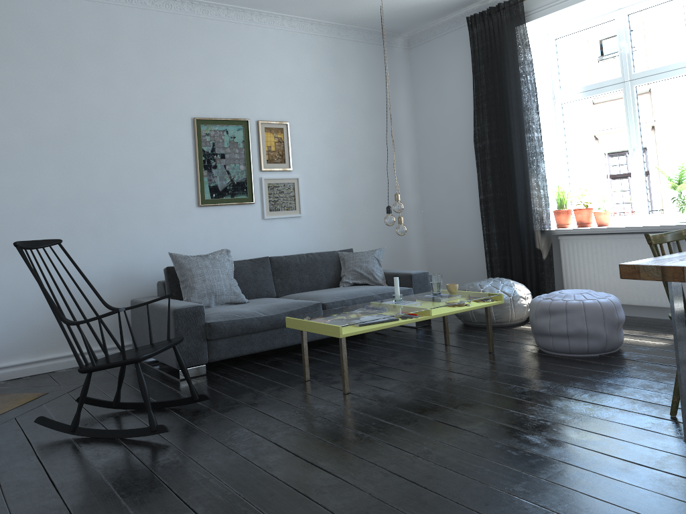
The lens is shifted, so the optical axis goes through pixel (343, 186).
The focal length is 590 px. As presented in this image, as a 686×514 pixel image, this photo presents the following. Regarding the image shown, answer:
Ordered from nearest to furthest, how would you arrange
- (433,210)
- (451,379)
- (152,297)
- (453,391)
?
(453,391) → (451,379) → (152,297) → (433,210)

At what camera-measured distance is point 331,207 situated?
20.3 ft

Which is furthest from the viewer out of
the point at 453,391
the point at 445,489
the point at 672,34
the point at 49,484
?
the point at 672,34

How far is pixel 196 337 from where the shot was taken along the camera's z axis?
402cm

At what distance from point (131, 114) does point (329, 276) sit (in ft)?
7.49

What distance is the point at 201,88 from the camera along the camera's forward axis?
5.46m

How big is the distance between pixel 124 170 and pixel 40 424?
94.8 inches

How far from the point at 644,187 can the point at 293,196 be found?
3.26m

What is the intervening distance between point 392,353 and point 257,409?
54.4 inches

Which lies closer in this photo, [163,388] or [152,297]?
[163,388]

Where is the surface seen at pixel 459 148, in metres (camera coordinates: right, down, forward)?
(1.27, -0.41, 6.43)

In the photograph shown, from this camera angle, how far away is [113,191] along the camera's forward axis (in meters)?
4.91

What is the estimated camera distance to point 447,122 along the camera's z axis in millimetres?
6571

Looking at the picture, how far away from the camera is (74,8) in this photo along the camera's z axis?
4.87m

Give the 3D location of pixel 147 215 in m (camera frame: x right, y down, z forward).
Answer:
(-1.68, 0.25, 5.06)

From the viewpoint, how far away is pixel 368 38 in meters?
6.67

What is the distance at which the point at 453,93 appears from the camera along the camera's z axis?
6484 millimetres

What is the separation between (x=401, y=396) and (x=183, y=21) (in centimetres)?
388

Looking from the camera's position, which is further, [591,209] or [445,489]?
[591,209]

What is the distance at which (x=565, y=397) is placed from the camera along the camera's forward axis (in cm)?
303

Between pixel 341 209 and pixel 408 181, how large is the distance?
1022mm

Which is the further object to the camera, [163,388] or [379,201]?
[379,201]

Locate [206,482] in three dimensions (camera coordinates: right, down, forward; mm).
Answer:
(-534, 1159, 2312)
